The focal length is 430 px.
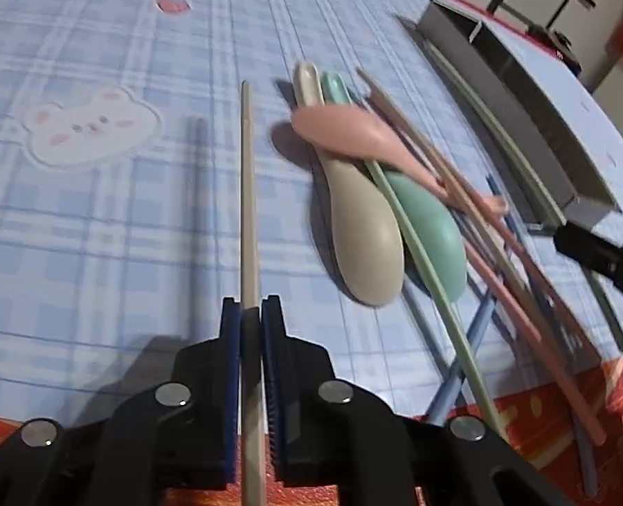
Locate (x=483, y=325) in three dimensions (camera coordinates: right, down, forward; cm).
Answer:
(8.9, 3.9, 20.7)

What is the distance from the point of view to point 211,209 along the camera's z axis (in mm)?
174

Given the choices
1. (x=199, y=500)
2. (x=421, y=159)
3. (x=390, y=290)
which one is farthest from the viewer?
(x=421, y=159)

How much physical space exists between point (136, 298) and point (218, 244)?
0.135 feet

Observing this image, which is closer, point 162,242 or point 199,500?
point 199,500

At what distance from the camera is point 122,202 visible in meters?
0.156

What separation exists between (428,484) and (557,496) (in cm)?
2.5

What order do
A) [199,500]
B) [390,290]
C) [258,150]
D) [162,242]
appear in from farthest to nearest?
[258,150], [390,290], [162,242], [199,500]

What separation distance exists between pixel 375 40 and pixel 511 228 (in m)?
0.205

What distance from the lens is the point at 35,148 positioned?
149 mm

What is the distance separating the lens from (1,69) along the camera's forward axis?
160 mm

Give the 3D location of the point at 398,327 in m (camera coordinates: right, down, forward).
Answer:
(0.038, 0.033, 0.183)

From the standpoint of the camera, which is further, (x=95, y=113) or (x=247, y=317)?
(x=95, y=113)

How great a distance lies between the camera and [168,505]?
0.109 m

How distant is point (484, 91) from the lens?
33.6 centimetres

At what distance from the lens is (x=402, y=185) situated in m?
0.215

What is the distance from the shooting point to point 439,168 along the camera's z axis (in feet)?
0.800

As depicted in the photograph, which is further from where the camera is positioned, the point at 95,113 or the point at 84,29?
the point at 84,29

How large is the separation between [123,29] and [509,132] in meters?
0.296

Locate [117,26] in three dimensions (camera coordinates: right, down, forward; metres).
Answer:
(-0.116, -0.138, 0.214)

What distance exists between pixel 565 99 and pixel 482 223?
51.2 centimetres

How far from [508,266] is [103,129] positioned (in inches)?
8.64

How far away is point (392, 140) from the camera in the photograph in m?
0.216
